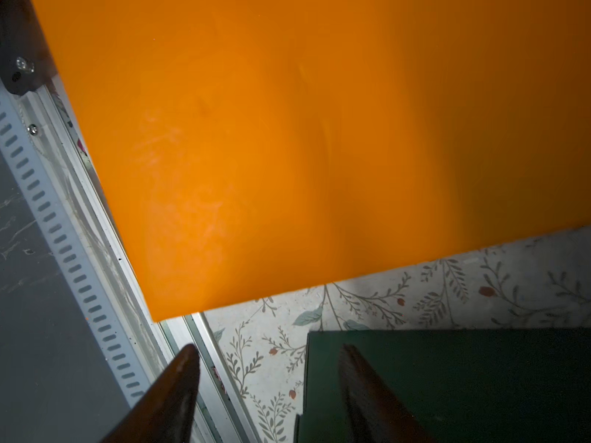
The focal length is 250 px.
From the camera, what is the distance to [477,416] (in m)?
0.140

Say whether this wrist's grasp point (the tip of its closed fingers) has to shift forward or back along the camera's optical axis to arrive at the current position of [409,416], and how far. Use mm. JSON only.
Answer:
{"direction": "back", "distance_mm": 26}

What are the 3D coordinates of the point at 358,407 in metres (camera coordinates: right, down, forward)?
(0.021, 0.059, 0.087)

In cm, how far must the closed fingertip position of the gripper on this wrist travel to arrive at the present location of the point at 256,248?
4.0

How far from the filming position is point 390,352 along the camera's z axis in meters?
0.192

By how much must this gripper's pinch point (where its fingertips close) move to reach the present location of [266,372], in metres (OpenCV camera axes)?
(-0.019, 0.083, 0.138)

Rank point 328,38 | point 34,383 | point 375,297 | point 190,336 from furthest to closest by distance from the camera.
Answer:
point 34,383
point 190,336
point 375,297
point 328,38

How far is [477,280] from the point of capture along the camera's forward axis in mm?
204

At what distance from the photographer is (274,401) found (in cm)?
23.9

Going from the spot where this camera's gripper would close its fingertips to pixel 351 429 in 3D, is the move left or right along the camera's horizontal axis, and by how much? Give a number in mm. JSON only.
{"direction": "right", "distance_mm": 29}

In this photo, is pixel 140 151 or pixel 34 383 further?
pixel 34 383

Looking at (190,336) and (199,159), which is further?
(190,336)

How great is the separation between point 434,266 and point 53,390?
1.379 ft

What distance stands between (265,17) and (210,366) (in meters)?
0.261

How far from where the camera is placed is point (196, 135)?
9.0 cm

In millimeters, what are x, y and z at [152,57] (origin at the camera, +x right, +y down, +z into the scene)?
(-52, -56, 85)

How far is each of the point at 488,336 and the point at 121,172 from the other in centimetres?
25.7

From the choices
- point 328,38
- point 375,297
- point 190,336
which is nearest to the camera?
point 328,38

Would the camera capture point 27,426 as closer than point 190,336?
No

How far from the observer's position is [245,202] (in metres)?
0.094

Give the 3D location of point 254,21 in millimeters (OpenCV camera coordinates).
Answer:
(-14, -64, 83)

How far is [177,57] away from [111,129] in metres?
0.036

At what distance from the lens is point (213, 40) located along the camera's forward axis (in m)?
0.084

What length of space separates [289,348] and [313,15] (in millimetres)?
225

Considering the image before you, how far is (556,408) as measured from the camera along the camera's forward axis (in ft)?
0.469

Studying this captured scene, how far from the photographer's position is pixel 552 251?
7.70 inches

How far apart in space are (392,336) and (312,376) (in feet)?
0.249
